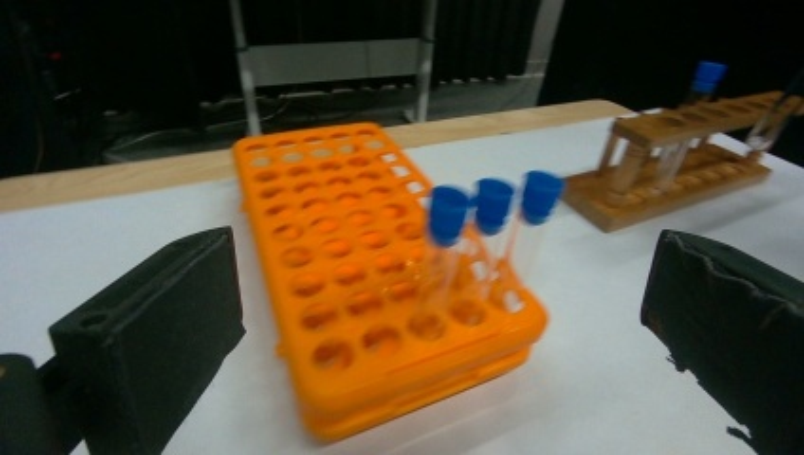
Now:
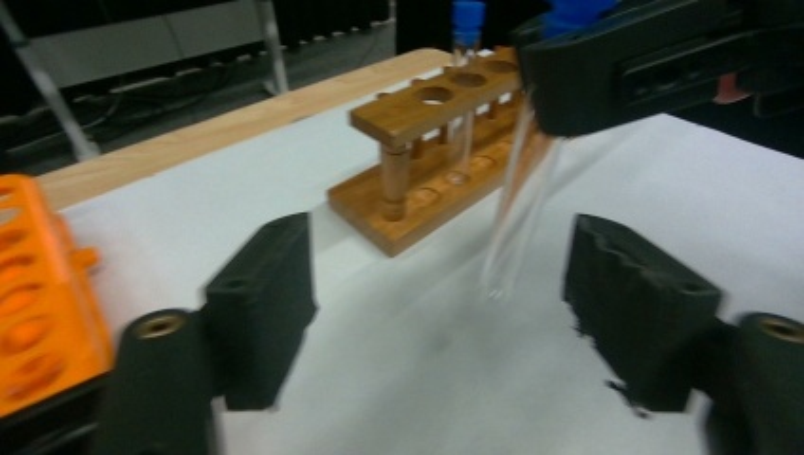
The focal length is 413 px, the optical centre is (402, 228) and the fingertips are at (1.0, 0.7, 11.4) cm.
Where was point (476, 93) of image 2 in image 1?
[703, 127]
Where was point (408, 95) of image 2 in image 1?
[654, 119]
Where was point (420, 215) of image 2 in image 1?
[629, 208]
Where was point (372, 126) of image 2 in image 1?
[632, 132]
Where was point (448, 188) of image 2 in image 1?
[650, 197]
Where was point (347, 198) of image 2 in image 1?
[574, 187]
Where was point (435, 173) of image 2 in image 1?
[642, 183]
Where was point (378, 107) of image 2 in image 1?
[634, 122]
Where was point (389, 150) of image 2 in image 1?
[637, 152]
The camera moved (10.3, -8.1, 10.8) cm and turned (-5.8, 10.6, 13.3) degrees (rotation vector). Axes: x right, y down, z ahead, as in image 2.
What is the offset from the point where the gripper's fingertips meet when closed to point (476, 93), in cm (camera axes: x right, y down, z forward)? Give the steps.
Match in image 1: (703, 127)
Lens distortion: small
With the camera's turn undone = (703, 127) rotated by (5.8, -10.6, -13.3) degrees = (575, 40)
Shift in x = 575 − 476 = 99 px
Pixels from centre = 575 − 402 = 173 px
Depth = (focal length × move right − pixels from centre × move ahead) ÷ shift = (413 × 10.3 − 173 × 10.8) ÷ 99 = (4253.9 − 1868.4) ÷ 99 = 2385.5 ÷ 99 = 24.1 cm
Right of the camera = (x − centre x) × depth ÷ focal length = (476 − 402) × 24.1 ÷ 413 = 4.3 cm
Down from the camera = (y − centre y) × depth ÷ focal length = (93 − 228) × 24.1 ÷ 413 = -7.9 cm
From the fingertips = (right, down, depth) − fingertips = (4.3, -7.9, 24.1) − (1.0, 0.7, 11.4) = (3.3, -8.6, 12.7) cm
Between the fingers? no
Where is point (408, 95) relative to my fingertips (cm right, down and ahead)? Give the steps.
Match in image 1: (654, 119)
Lens distortion: small
With the camera's turn undone = (654, 119) rotated by (5.8, -10.6, -13.3) degrees = (533, 40)
Shift in x = 533 − 408 = 125 px
Pixels from centre = 533 − 402 = 131 px
Depth = (focal length × move right − pixels from centre × move ahead) ÷ shift = (413 × 10.3 − 131 × 10.8) ÷ 125 = (4253.9 − 1414.8) ÷ 125 = 2839.1 ÷ 125 = 22.7 cm
Right of the camera = (x − centre x) × depth ÷ focal length = (408 − 402) × 22.7 ÷ 413 = 0.3 cm
Down from the camera = (y − centre y) × depth ÷ focal length = (95 − 228) × 22.7 ÷ 413 = -7.3 cm
From the fingertips = (right, down, depth) − fingertips = (0.3, -7.3, 22.7) − (1.0, 0.7, 11.4) = (-0.7, -8.0, 11.3) cm
Between the fingers? no
